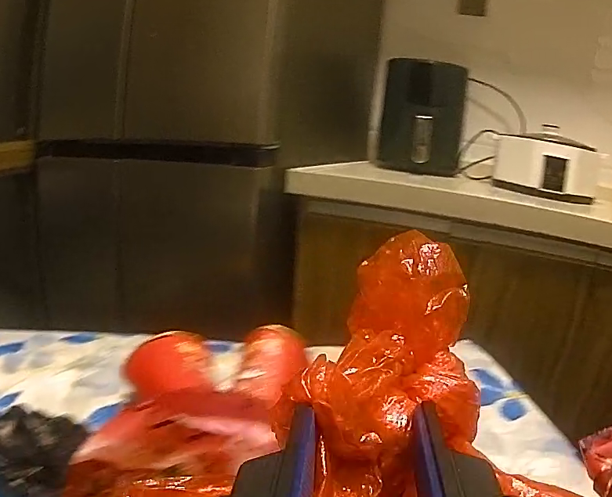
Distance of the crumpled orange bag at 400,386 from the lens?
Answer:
approximately 4.7 in
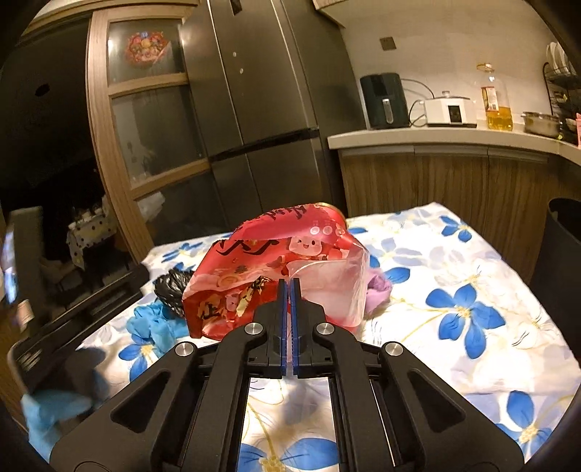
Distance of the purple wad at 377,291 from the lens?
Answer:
approximately 7.7 in
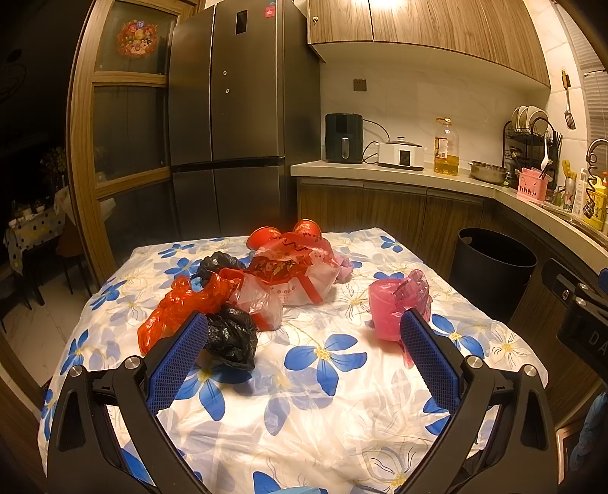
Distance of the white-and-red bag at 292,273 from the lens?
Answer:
approximately 13.7 in
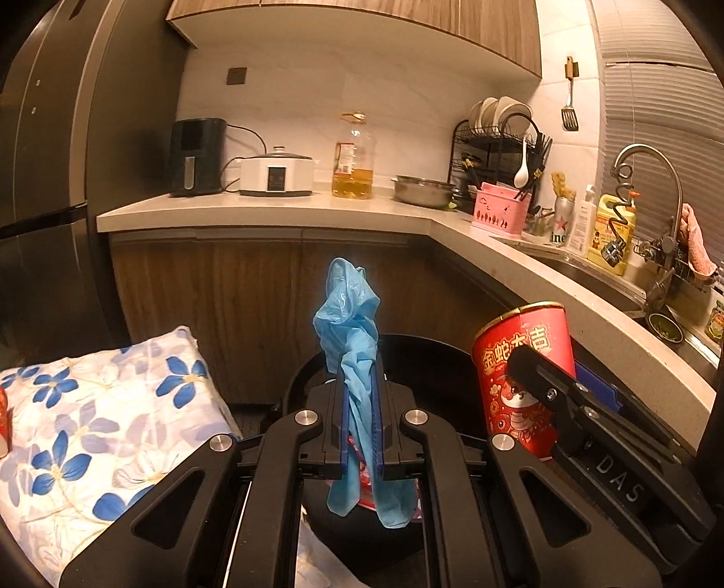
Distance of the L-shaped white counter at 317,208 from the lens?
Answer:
approximately 26.3 in
